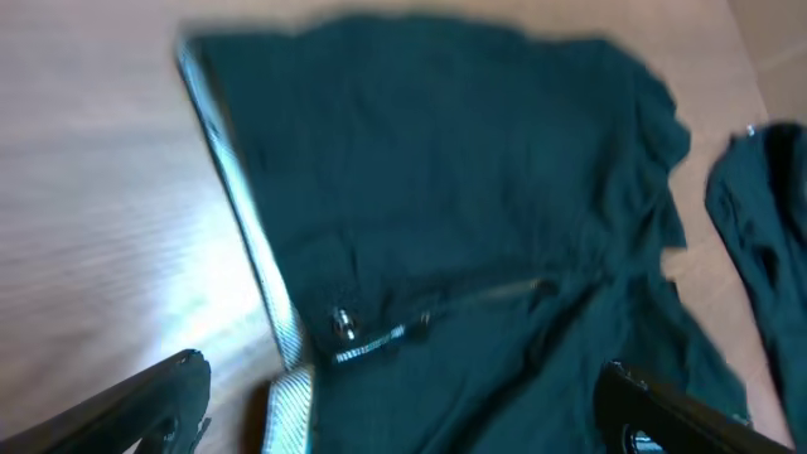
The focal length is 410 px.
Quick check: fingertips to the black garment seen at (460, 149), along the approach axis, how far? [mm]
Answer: The black garment seen at (460, 149) lies ahead of the gripper tips, along the gripper axis, by 238 millimetres.
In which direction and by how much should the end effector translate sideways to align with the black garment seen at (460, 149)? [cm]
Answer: Relative to the jaws, the side-to-side position of the black garment seen at (460, 149) is 4.2 centimetres to the right.
